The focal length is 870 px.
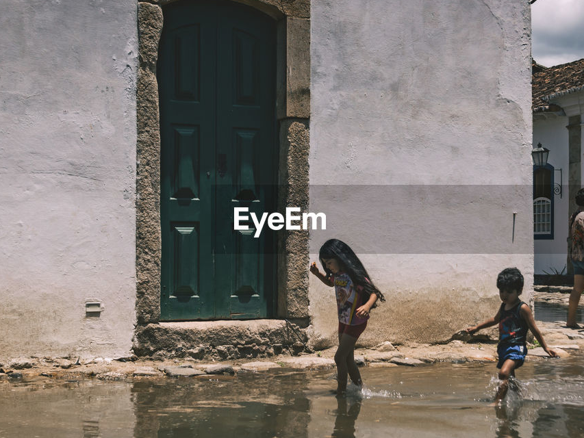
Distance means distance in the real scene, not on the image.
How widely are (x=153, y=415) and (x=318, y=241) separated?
2.87m

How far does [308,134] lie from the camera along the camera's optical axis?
25.0ft

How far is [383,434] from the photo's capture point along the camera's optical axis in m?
4.61

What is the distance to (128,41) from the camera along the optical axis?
7.13 m

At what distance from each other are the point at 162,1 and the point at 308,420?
3.85 metres

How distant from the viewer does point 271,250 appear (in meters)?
7.78

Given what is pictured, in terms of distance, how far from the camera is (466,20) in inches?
322

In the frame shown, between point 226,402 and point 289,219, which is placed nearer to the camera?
point 226,402

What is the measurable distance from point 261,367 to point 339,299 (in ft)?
4.16

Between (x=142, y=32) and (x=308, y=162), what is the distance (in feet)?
5.76

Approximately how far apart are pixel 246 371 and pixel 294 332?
2.59 ft

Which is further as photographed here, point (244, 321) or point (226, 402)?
point (244, 321)

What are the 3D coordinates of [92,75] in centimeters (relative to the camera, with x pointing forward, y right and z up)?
(703, -158, 114)

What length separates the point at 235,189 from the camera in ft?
25.1

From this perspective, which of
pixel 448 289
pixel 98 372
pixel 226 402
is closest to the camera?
pixel 226 402

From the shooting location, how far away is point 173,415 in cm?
514

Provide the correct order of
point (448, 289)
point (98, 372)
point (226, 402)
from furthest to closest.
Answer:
point (448, 289) → point (98, 372) → point (226, 402)

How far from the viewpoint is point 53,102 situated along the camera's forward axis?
6.93m

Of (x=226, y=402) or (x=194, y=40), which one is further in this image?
(x=194, y=40)

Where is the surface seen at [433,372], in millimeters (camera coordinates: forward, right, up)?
(6900, 1127, -1223)

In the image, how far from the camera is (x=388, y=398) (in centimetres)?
572

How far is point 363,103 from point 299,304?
6.19 feet

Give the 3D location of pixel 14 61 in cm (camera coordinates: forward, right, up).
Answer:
(684, -212, 121)
